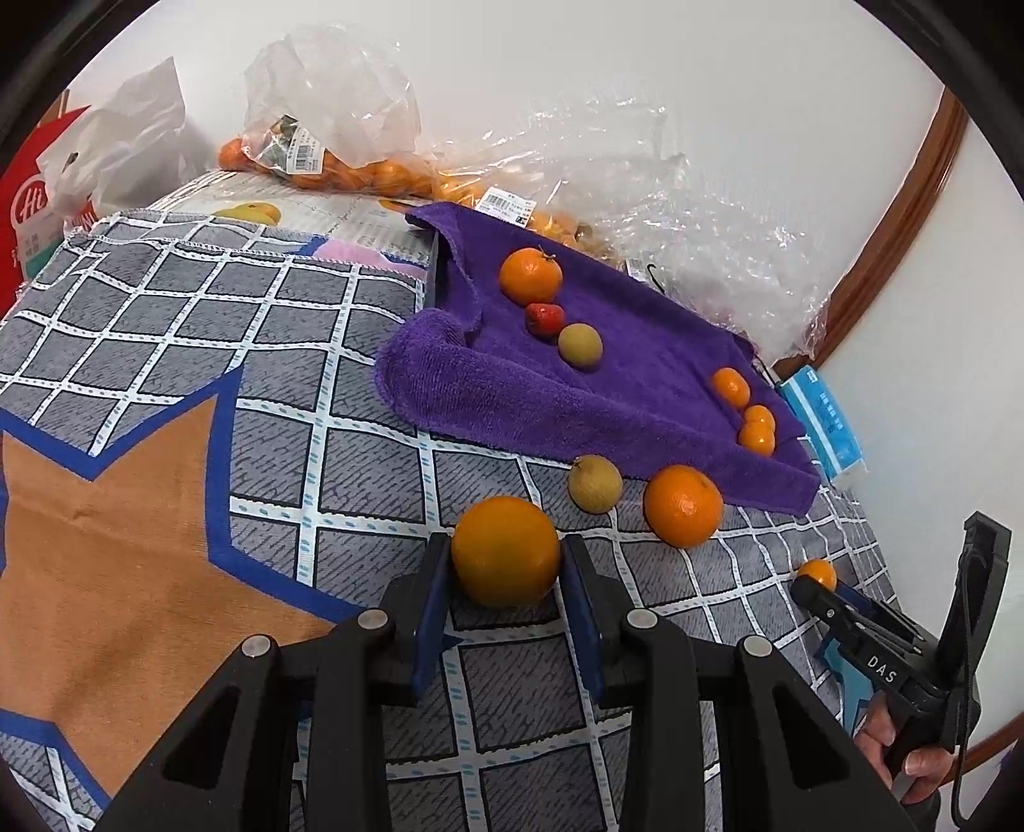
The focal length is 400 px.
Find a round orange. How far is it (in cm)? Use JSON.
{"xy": [506, 551], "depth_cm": 10.3}
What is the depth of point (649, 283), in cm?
39.0
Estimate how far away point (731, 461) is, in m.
0.20
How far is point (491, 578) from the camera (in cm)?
10.3
